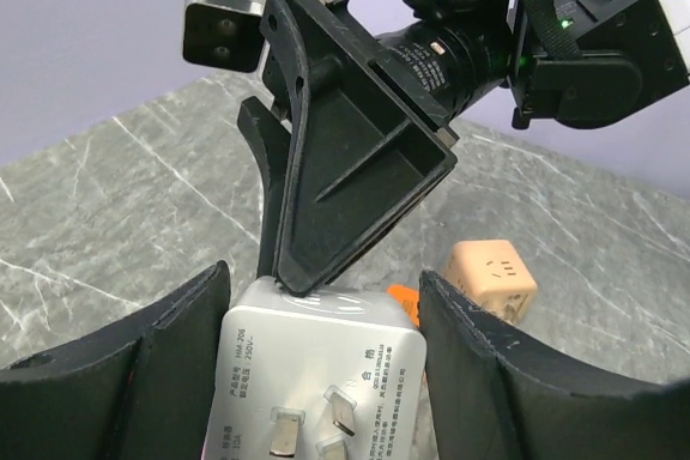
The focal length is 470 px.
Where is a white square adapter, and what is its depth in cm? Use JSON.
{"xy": [320, 370], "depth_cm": 13.1}
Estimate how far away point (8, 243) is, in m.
0.414
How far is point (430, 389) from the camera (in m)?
0.130
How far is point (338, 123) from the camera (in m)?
0.181
